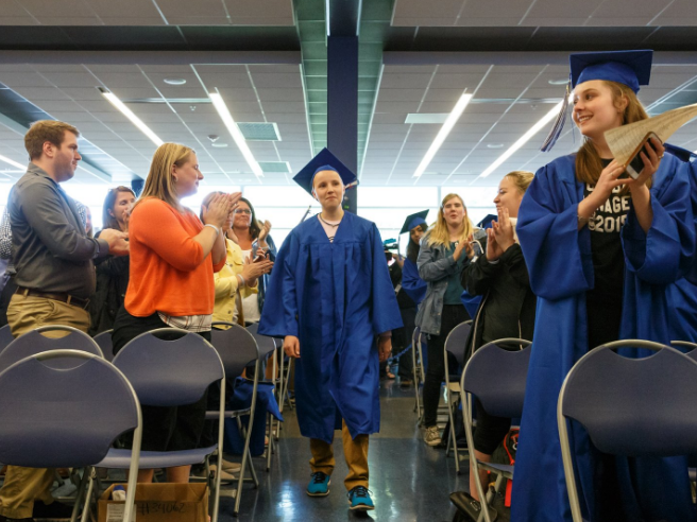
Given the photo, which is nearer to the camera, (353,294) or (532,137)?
(353,294)

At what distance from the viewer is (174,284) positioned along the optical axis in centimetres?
265

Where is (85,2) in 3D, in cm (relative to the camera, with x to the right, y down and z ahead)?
(-235, -232, 602)

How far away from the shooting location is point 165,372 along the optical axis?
2.45 m

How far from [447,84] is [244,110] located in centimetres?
297

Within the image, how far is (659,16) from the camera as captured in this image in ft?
21.3

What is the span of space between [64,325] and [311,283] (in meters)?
1.20

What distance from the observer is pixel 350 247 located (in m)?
3.35

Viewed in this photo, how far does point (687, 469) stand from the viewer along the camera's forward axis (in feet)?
6.20

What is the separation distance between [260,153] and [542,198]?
36.5ft

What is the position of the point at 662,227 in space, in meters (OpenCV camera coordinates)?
(0.78, -0.08, 1.74)

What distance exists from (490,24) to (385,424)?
398cm

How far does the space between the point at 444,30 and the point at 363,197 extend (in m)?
10.7

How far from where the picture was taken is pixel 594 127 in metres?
1.88

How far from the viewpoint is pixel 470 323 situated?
3.95m

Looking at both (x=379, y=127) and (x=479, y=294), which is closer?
(x=479, y=294)

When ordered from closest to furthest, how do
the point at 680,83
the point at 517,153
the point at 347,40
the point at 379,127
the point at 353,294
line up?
the point at 353,294
the point at 347,40
the point at 680,83
the point at 379,127
the point at 517,153

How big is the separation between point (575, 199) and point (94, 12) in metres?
5.66

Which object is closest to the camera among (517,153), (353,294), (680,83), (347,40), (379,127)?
(353,294)

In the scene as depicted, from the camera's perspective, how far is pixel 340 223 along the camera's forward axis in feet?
11.2

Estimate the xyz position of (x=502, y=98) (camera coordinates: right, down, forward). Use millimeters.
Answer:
(1995, -2126, 8972)

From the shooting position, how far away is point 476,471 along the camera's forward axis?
2.20 metres

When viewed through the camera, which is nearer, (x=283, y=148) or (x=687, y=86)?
(x=687, y=86)
